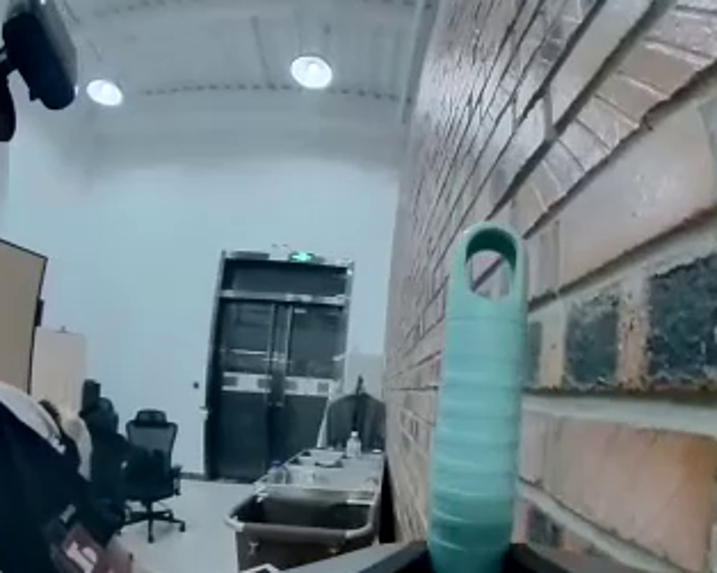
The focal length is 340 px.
pixel (x=254, y=192) to the mop grip @ (x=473, y=398) dist (centimetres)	523.4
depth to the mop grip @ (x=473, y=398) (centimetres)	9.0
est. distance pixel (x=220, y=183) to pixel (x=542, y=434) (centimetres)	543.2
pixel (x=656, y=503) depth from viewpoint (centimetres)	7.4
pixel (x=373, y=491) distance from pixel (x=656, y=503) (centimetres)	118.2
